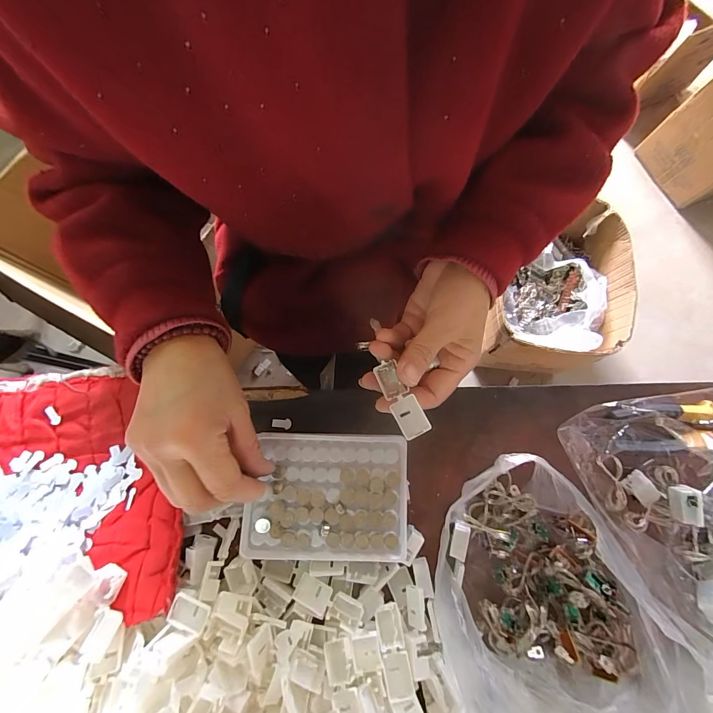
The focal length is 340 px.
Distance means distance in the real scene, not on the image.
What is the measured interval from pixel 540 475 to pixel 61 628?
14.67 inches

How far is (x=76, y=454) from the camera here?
0.313 m

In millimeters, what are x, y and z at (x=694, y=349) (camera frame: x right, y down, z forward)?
(1139, -26, 1101)

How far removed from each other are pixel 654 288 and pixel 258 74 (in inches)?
59.99

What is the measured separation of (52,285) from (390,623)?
2.692 ft

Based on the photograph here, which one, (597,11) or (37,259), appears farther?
(37,259)

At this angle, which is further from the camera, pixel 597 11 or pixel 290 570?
pixel 290 570

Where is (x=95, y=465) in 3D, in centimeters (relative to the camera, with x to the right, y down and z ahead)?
(-22.7, 9.4, 31.1)

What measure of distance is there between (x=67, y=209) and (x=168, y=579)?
287 millimetres

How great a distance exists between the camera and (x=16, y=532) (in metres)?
0.291

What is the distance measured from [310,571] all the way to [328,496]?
5.8cm

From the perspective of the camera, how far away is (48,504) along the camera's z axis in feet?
0.989

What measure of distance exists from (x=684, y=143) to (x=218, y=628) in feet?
5.494

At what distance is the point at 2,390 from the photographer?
0.325 meters

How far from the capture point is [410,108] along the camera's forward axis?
183 millimetres

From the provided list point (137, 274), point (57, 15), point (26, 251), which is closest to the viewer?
point (57, 15)

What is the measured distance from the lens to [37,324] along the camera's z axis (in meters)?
1.126

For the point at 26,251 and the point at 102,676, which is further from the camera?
the point at 26,251

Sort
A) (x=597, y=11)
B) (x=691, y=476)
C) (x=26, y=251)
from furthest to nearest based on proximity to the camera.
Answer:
(x=26, y=251) → (x=691, y=476) → (x=597, y=11)

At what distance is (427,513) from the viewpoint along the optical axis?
30.3 centimetres

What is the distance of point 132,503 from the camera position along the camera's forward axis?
29.8 centimetres

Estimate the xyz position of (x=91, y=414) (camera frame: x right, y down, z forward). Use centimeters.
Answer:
(-23.6, 5.1, 31.7)

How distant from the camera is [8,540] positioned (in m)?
0.287
